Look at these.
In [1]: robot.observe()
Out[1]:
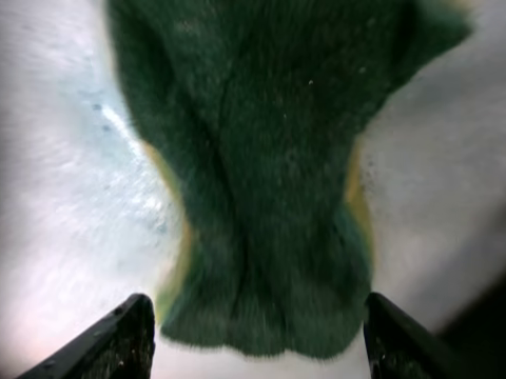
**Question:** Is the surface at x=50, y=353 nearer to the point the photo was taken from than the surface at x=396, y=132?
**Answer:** No.

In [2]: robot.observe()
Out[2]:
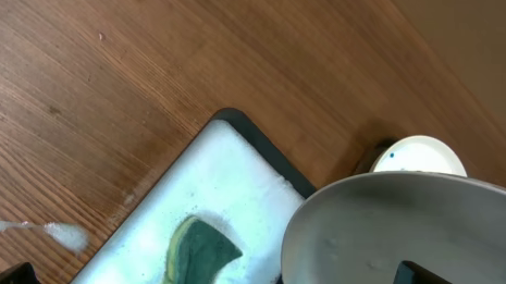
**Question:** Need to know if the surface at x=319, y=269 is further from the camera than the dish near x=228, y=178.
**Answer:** No.

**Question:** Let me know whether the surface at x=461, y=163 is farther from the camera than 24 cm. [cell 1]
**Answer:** No.

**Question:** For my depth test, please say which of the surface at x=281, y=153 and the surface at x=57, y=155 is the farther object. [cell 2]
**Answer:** I think the surface at x=281, y=153.

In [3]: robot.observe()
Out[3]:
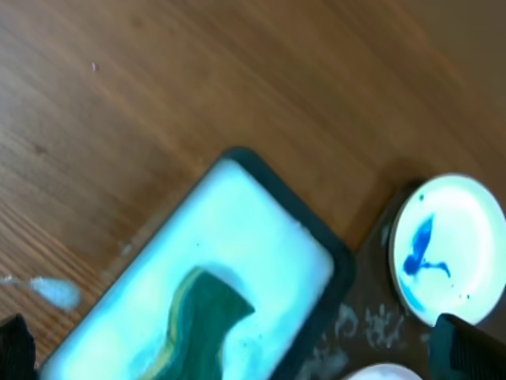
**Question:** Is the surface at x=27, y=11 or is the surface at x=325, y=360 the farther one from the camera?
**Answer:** That's the surface at x=325, y=360.

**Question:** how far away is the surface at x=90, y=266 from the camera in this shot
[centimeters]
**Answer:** About 33.2 cm.

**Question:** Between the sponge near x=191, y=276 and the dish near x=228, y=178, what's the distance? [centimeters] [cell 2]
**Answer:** Around 10.9 cm, point to point.

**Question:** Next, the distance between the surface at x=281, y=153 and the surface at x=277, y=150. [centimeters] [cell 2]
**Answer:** It's about 0.5 cm.

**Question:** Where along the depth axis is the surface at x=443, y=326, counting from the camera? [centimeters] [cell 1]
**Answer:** Looks like 14.5 cm.

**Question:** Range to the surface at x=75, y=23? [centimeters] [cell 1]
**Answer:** Estimated at 8.0 cm.

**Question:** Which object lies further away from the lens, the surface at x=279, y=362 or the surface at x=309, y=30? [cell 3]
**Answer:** The farther one is the surface at x=309, y=30.

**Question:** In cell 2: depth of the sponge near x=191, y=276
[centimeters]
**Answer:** Looks like 34.9 cm.

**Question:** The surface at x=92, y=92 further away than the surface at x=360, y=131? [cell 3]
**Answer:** No.

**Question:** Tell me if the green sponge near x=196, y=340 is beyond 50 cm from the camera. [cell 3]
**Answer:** No.

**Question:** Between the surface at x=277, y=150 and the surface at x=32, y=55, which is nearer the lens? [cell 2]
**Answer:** That would be the surface at x=32, y=55.

